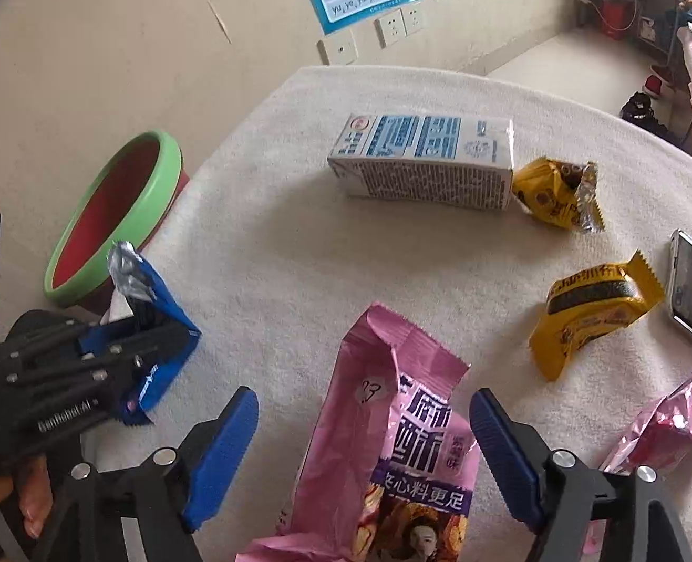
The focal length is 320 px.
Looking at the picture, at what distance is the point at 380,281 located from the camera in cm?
18.5

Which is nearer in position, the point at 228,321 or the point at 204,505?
the point at 204,505

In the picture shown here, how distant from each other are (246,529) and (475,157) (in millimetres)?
246

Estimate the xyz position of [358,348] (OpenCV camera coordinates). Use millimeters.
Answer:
(5, 27, 128)

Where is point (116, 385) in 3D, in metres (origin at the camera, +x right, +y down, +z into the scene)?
(-0.105, 0.044, 0.113)

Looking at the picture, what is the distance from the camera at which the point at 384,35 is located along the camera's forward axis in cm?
63.3

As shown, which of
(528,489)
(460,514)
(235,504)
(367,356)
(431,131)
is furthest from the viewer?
(431,131)

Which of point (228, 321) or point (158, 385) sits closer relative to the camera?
point (158, 385)

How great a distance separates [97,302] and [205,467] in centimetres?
29.8

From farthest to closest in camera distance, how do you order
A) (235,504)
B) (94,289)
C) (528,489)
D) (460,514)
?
(94,289) → (235,504) → (460,514) → (528,489)

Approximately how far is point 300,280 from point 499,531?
0.598 ft

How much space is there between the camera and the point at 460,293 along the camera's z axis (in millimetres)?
169

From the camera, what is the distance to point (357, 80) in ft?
0.988

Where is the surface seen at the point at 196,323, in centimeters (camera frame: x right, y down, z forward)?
(-10.5, 2.8, 20.9)

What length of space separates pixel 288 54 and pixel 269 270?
56.5 cm

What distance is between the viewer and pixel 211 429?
82mm

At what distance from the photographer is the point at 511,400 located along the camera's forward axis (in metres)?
0.135

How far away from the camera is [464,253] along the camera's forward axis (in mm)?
179

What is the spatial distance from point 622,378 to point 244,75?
685mm

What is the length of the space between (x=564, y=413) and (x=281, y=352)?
0.521 ft

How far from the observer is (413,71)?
0.286 m

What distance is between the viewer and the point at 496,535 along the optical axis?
0.105 metres

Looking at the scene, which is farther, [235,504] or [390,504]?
[235,504]
